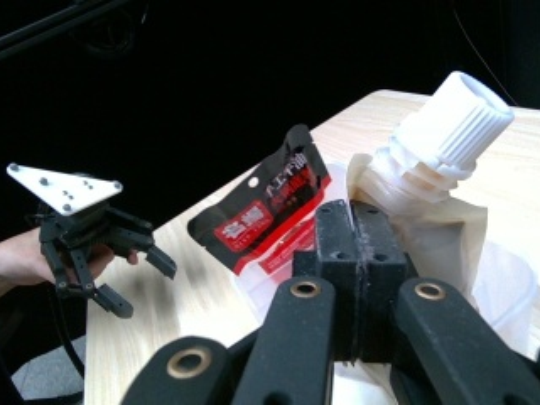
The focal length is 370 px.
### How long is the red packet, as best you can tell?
11.2cm

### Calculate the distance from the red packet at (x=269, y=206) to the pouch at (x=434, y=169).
20.4cm

